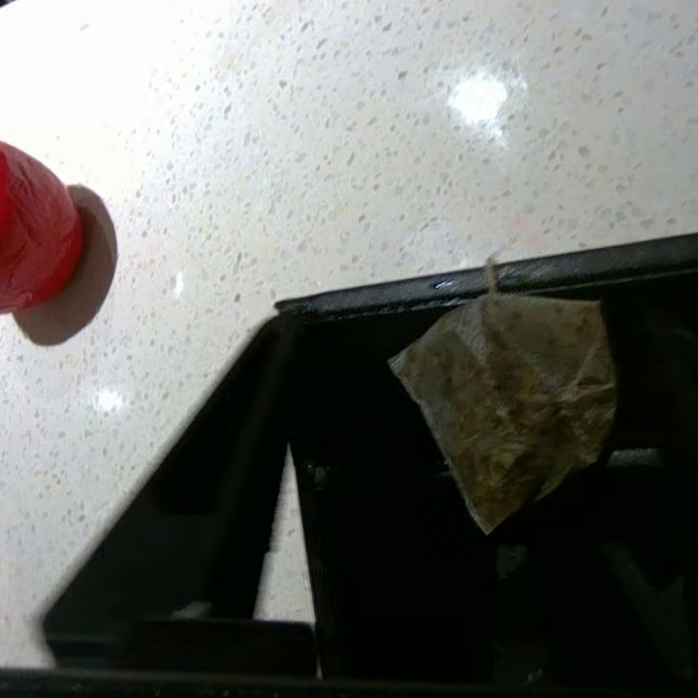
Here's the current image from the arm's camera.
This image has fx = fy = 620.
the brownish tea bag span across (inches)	1.5
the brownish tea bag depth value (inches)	4.4
